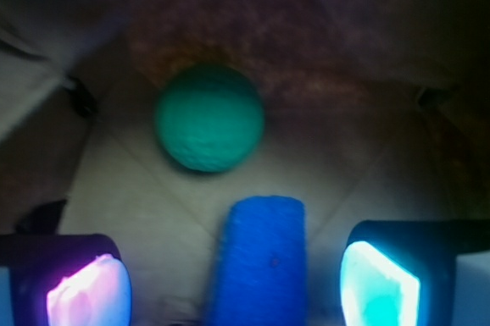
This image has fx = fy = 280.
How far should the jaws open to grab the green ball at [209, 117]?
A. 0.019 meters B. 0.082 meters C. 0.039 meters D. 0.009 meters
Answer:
C
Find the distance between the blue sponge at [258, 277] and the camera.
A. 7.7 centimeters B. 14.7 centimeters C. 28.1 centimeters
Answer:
A
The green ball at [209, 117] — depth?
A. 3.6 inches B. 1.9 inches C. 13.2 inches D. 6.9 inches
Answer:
A
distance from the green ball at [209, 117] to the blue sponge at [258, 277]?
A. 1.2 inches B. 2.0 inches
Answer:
B
